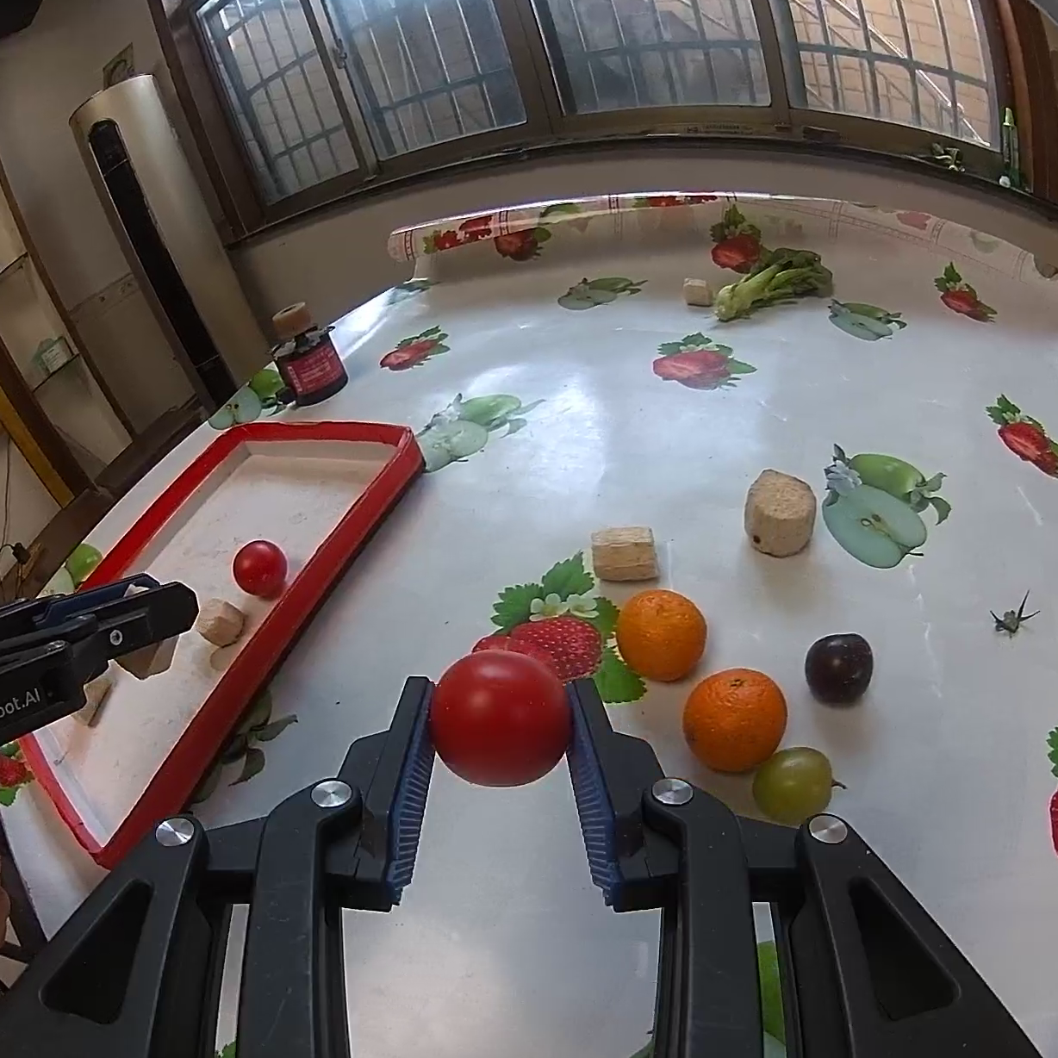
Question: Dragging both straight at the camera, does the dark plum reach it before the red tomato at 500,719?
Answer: no

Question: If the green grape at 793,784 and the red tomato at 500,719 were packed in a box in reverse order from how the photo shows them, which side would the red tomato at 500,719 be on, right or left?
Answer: right

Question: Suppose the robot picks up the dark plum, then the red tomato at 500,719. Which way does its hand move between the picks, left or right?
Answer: left

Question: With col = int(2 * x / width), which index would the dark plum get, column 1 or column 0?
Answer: column 1

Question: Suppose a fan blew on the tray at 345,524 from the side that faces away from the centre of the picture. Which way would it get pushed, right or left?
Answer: right

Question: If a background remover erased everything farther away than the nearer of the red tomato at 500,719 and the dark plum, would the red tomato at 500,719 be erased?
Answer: no

